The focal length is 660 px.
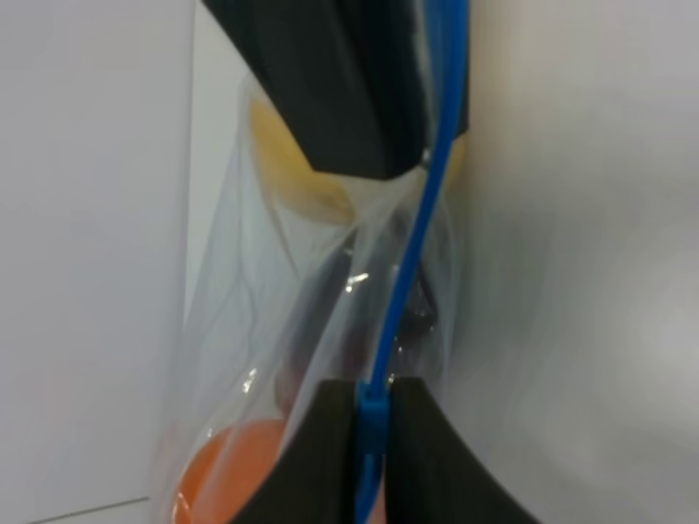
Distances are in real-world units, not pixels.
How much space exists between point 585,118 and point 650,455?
0.325ft

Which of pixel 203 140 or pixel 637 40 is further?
pixel 203 140

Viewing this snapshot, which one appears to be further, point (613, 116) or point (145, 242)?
point (145, 242)

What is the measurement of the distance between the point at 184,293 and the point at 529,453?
27.1 centimetres

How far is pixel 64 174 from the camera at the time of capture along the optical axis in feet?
1.351

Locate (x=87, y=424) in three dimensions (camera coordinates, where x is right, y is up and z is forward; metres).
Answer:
(-0.167, -0.107, 0.431)

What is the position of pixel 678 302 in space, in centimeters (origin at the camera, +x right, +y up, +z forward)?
(9.0, -1.2, 18.2)

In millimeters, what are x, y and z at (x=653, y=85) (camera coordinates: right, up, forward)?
(85, 48, 187)

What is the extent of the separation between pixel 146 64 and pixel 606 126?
299 millimetres

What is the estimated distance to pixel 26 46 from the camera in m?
0.403

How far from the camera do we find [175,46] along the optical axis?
408mm

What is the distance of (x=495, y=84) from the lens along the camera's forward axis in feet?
0.736

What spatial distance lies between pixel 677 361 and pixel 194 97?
1.006 feet

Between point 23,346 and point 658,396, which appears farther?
point 23,346

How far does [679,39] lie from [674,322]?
7.6 cm

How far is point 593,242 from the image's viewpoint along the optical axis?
201 millimetres

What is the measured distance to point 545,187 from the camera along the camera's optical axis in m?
0.212

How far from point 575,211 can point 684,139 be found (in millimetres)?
37

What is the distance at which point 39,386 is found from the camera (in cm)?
42.2

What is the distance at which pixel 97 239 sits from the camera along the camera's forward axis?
0.417 metres

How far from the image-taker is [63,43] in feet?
1.320
